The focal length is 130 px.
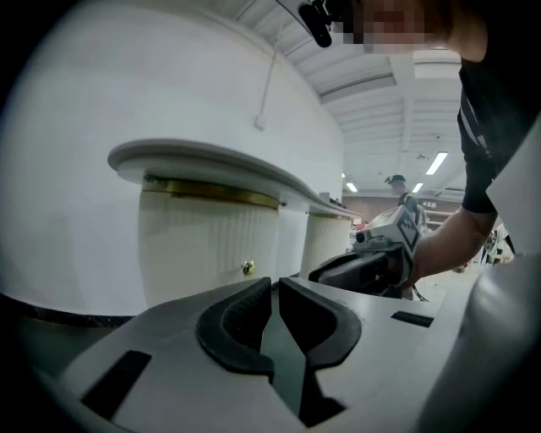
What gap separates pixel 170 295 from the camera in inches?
6.61

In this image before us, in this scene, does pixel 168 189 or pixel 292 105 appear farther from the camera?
pixel 292 105

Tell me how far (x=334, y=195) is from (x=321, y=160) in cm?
68.5

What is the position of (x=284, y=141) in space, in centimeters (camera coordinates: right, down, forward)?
(10.1, -65.0, 102.7)

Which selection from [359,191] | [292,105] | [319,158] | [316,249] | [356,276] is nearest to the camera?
[356,276]

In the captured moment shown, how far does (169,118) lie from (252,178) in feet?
2.339

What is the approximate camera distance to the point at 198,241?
17.3 centimetres

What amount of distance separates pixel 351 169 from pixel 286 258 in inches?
166.81

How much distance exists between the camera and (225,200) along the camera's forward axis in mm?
187

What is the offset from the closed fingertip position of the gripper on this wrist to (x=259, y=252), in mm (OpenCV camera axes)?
(-33, 18, 131)

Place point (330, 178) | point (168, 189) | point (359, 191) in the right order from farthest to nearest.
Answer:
point (359, 191), point (330, 178), point (168, 189)

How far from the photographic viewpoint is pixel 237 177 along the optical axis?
146 millimetres

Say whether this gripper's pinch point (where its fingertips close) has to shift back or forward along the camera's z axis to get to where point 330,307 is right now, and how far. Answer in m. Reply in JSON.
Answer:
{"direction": "back", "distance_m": 0.055}

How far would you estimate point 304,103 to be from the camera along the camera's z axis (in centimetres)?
121.3

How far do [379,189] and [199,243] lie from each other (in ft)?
22.918

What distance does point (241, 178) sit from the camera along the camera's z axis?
0.496ft

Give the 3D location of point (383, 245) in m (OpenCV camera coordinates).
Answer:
(0.168, 0.046, 0.156)

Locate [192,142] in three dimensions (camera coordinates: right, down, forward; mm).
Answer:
(-70, -64, 91)

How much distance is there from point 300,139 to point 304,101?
0.594 meters

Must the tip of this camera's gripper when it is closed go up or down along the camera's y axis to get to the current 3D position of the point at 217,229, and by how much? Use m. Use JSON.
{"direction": "up", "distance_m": 0.032}

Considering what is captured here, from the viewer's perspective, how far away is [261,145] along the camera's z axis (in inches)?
33.89

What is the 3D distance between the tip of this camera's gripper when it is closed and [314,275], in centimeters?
7.9

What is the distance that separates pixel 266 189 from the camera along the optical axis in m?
0.204

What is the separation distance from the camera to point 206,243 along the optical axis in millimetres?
178

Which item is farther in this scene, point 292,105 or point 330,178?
point 330,178

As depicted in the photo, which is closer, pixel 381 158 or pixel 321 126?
pixel 321 126

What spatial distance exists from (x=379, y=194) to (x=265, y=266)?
6.801 metres
